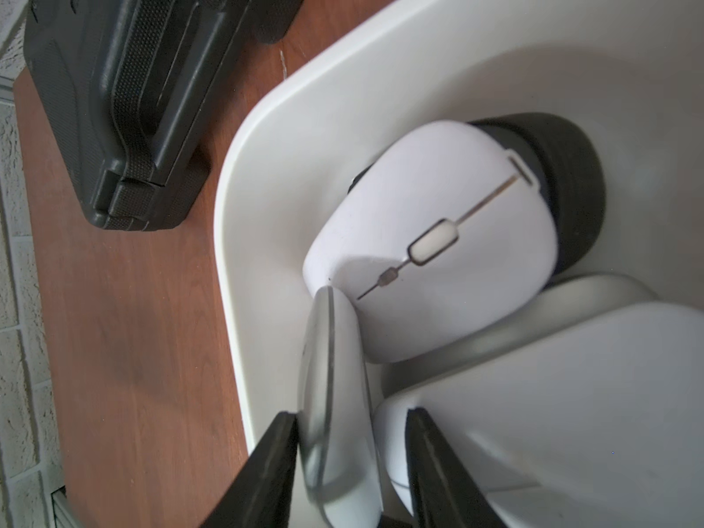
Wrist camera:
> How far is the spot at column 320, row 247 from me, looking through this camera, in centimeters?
approx. 11.5 centimeters
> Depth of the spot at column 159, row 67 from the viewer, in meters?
approx. 0.178 meters
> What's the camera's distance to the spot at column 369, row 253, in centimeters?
approx. 9.9 centimeters
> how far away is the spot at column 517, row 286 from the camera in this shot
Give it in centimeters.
approx. 7.9 centimeters
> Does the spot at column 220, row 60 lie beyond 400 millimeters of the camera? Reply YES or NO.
NO
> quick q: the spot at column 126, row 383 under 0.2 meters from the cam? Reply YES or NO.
NO
